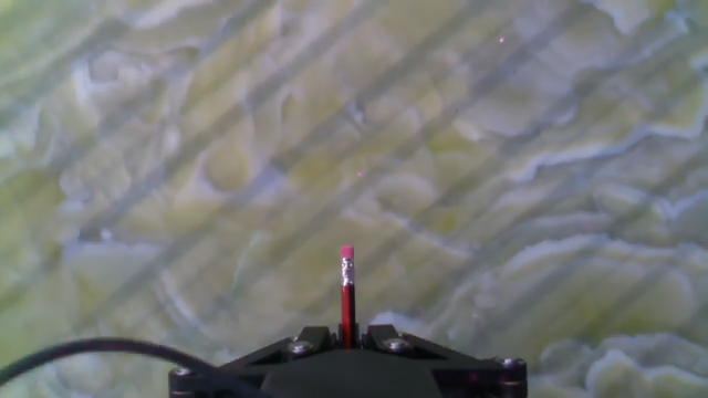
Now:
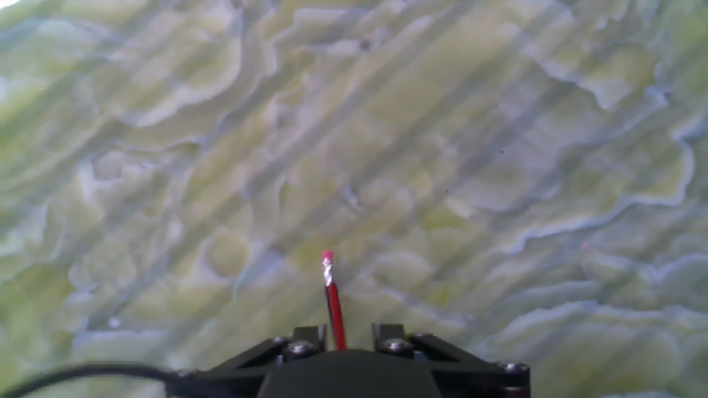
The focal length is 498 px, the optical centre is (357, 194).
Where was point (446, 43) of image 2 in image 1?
out of view
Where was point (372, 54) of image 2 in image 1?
out of view
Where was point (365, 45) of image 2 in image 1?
out of view
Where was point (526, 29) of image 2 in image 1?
out of view
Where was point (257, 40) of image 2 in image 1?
out of view
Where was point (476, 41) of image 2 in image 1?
out of view
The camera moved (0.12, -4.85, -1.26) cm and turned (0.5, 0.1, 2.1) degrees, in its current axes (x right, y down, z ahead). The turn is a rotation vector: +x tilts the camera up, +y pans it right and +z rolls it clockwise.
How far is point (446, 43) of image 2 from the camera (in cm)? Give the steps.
Match in image 1: out of view, so can't triangulate
Estimated depth ≈ 31.9 cm
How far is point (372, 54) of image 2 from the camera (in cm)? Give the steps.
Match in image 1: out of view, so can't triangulate
Estimated depth ≈ 31.7 cm
